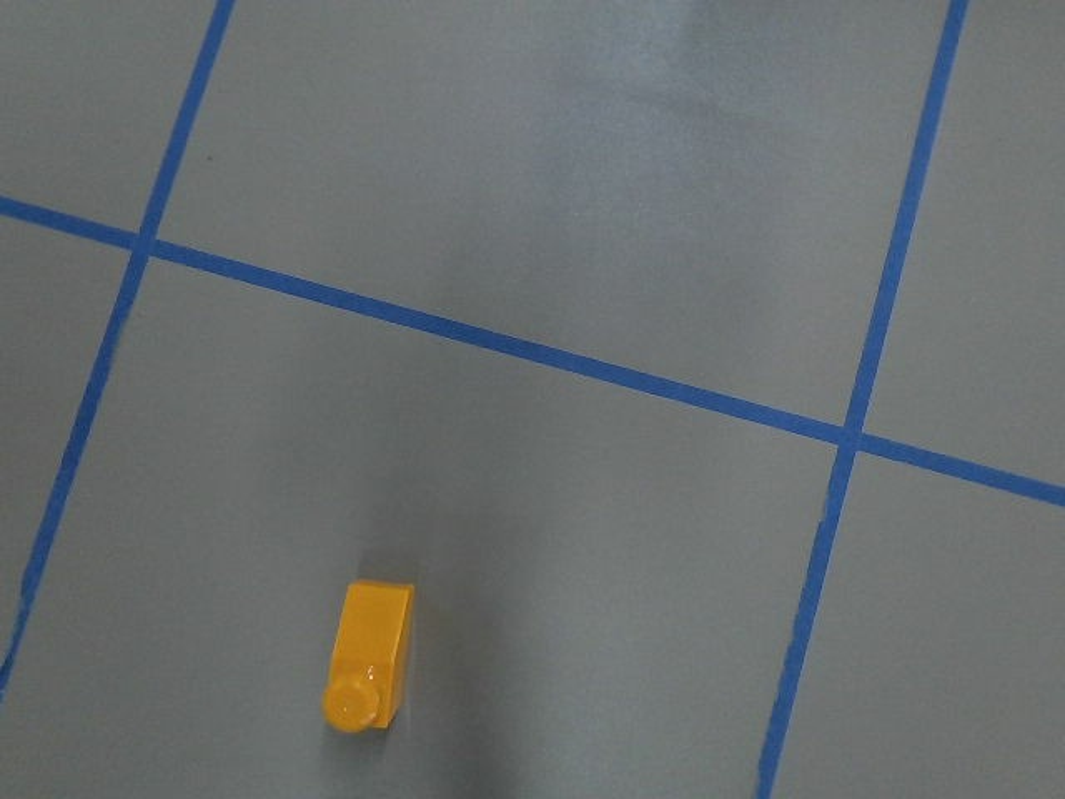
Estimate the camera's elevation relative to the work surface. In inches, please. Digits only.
16.4
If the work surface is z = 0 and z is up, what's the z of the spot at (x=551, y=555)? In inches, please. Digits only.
0.0
